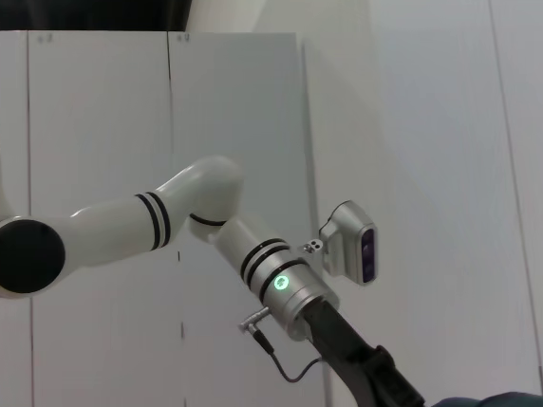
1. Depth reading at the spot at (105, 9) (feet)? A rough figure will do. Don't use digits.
thirteen feet
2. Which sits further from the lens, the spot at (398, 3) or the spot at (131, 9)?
the spot at (131, 9)
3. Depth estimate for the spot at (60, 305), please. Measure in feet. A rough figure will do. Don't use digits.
five feet
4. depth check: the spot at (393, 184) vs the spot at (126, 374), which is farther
the spot at (126, 374)
